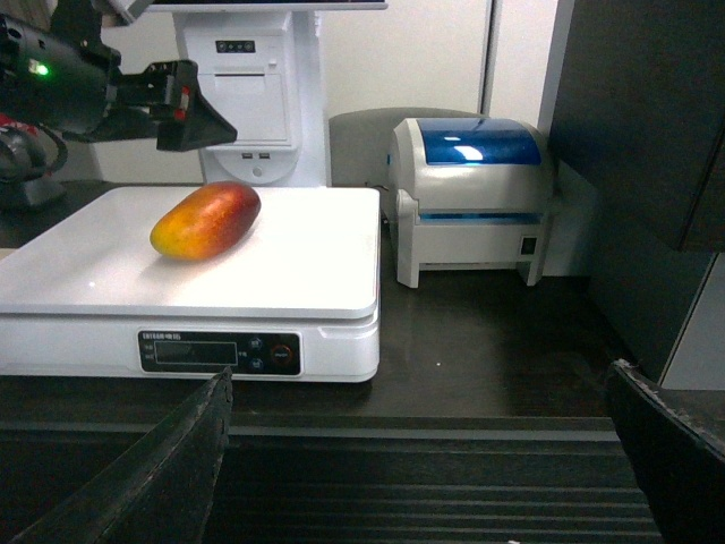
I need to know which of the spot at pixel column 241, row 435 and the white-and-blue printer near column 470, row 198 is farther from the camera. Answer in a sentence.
It would be the white-and-blue printer near column 470, row 198.
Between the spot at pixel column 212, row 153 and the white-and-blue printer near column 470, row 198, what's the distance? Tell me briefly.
Estimated: 0.380 metres.
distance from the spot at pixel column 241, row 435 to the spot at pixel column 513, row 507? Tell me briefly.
Straight line: 0.261 metres.
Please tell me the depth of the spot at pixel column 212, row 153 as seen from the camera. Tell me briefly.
Looks like 0.647 metres.
